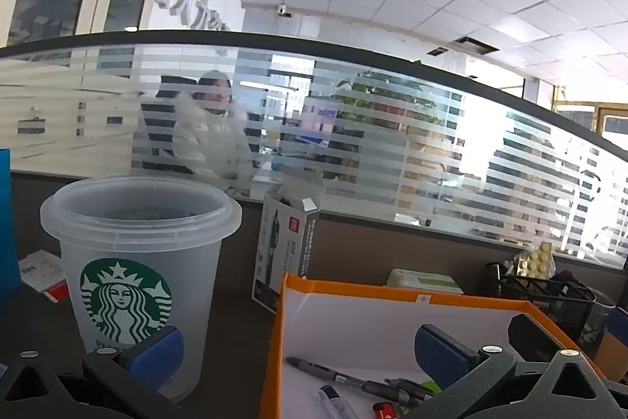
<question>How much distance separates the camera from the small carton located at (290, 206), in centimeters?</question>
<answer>roughly 41.0 centimeters</answer>
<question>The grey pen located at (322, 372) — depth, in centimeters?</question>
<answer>roughly 34.9 centimeters</answer>
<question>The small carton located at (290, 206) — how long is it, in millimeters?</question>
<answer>roughly 184 millimeters</answer>
